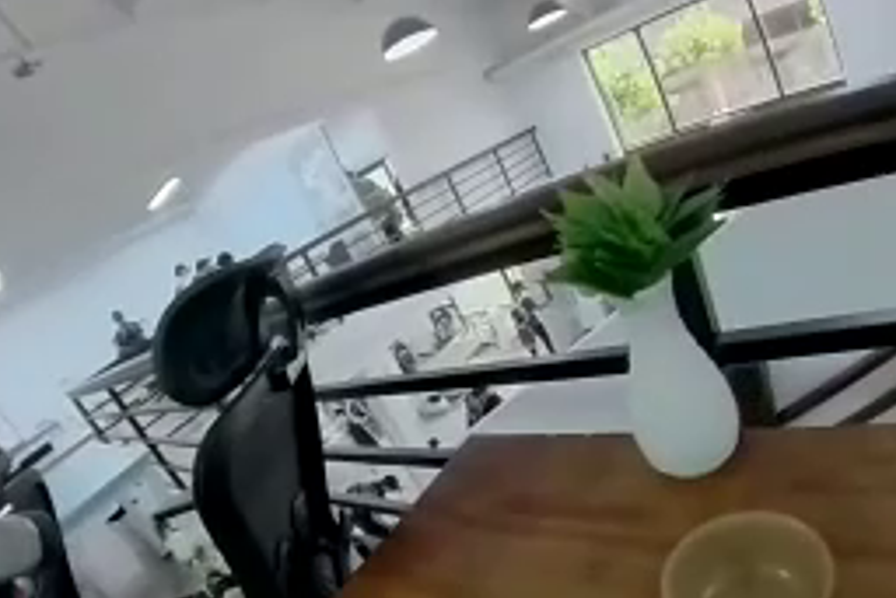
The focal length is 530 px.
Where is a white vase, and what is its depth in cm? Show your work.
Location: (684, 417)
Edges: (632, 407), (710, 361)
Size in pixels = √((710 − 632)² + (407 − 361)²) = 91 px
Actual size ≈ 8.8 cm
Distance from the camera = focal length × actual size ÷ size in pixels = 530 × 8.8 ÷ 91 = 51.3 cm
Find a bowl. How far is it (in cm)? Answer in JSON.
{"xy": [747, 585], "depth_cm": 37.3}
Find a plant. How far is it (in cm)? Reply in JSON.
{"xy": [621, 229], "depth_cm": 41.1}
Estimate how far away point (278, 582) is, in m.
0.733
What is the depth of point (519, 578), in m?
0.506
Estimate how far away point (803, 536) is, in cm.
34.2
